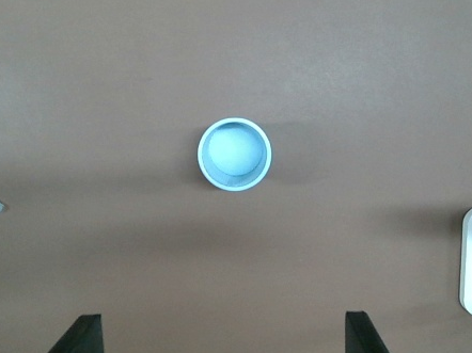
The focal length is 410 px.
the blue cup at (x=235, y=154) forward separation from the jaw tips along the approach axis (inches) ... 17.3
Vertical gripper aim correction toward the blue cup at (x=235, y=154) (wrist cam) ... up
